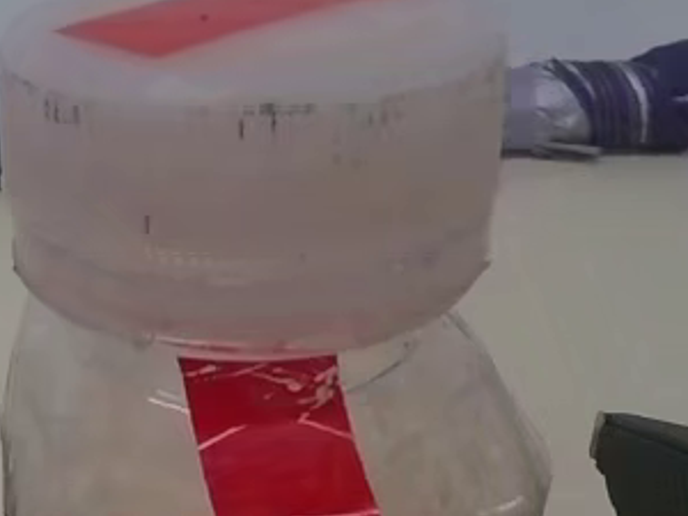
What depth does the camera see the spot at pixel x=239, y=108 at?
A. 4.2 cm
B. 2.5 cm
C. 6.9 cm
C

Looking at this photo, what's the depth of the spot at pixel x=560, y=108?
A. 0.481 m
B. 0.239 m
A

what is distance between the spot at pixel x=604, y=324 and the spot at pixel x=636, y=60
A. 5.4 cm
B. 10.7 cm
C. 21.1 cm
C

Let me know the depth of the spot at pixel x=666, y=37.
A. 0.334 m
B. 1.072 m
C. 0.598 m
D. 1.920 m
C

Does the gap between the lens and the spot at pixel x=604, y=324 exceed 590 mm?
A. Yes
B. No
B

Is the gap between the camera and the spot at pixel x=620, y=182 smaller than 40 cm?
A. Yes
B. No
B

